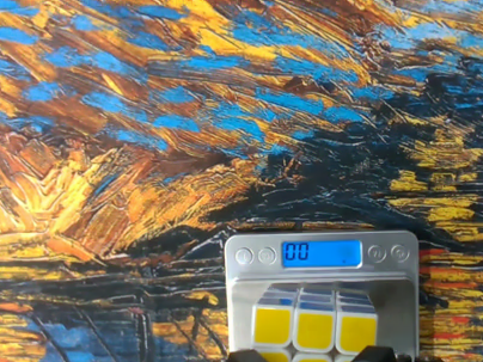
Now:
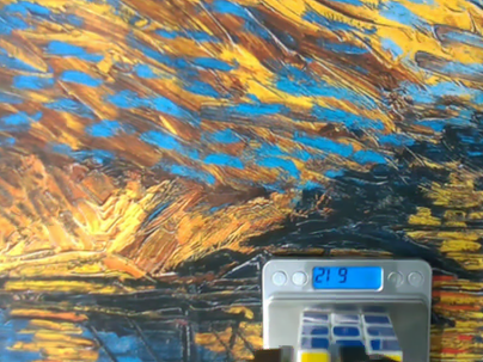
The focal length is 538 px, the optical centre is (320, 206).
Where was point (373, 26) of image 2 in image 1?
out of view
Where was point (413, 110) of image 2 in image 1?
[390, 58]
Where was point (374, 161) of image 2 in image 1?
[348, 119]
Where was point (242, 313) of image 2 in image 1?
[205, 299]
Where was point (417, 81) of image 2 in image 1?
[394, 24]
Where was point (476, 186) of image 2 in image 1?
[466, 144]
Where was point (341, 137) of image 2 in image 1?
[309, 93]
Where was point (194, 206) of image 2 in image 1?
[145, 177]
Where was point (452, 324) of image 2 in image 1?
[445, 304]
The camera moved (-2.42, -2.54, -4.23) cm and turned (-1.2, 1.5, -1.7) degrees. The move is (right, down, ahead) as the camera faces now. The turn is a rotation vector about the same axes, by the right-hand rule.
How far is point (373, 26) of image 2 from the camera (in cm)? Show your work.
In image 1: out of view, so can't triangulate
Estimated depth ≈ 32.0 cm
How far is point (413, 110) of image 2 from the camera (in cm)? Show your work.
In image 1: (390, 58)
Lens distortion: small
Without the rotation = (390, 58) rotated by (1.2, -1.5, 1.7) degrees = (381, 48)
Disparity in y = 48 - 110 = -62 px
Pixels from centre = 48 - 206 = -158 px
Depth = (focal length * move down - pixels from centre * move ahead) / disparity = (538 * (-2.54) - (-158) * (-4.23)) / (-62) = (-1366.52 - 668.34) / (-62) = -2034.86 / (-62) = 32.8 cm
